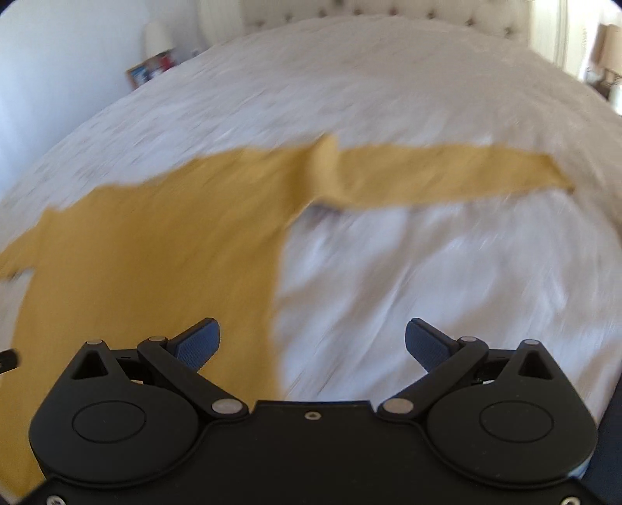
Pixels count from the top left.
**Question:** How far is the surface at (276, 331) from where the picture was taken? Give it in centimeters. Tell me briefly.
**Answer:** The distance between the lens and the surface at (276, 331) is 19.9 centimeters.

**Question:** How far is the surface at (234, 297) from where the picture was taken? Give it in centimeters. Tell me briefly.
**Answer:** The distance between the lens and the surface at (234, 297) is 21.9 centimeters.

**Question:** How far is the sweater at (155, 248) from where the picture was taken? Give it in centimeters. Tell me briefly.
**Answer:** The distance between the lens and the sweater at (155, 248) is 26.5 centimeters.

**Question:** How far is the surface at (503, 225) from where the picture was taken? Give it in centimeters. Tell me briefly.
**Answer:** The distance between the lens and the surface at (503, 225) is 23.0 centimeters.

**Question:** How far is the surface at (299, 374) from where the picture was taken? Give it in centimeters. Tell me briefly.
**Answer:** The distance between the lens and the surface at (299, 374) is 17.8 centimeters.

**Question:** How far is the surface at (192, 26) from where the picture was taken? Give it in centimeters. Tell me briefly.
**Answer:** The distance between the lens and the surface at (192, 26) is 110.9 centimeters.

